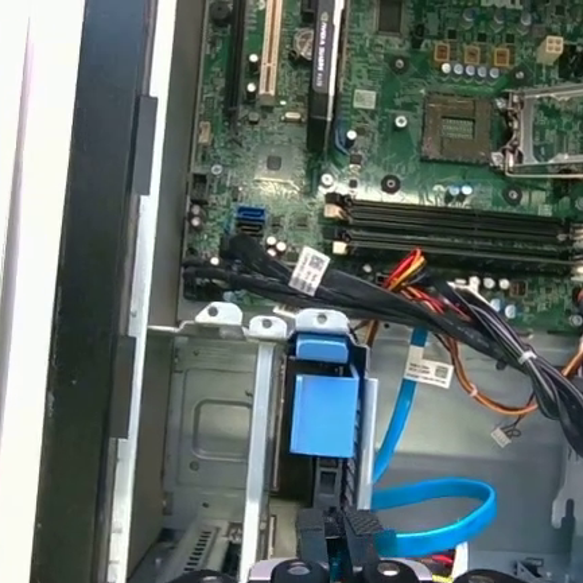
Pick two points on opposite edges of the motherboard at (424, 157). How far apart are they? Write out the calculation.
Physical span ≈ 23.2 cm
Edge pixels: (194, 146), (581, 166)
Span in pixels = √((581 − 194)² + (166 − 146)²) = 388 px
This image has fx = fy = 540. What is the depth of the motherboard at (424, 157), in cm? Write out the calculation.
Depth = focal length × physical span / span in pixels = 540 × 23.2 / 388 = 32.3 cm
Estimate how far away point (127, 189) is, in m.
0.16
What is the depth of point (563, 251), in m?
0.31
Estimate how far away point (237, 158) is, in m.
0.32
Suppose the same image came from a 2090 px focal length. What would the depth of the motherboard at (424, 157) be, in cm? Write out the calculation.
Depth = focal length × physical span / span in pixels = 2090 × 23.2 / 388 = 125.0 cm
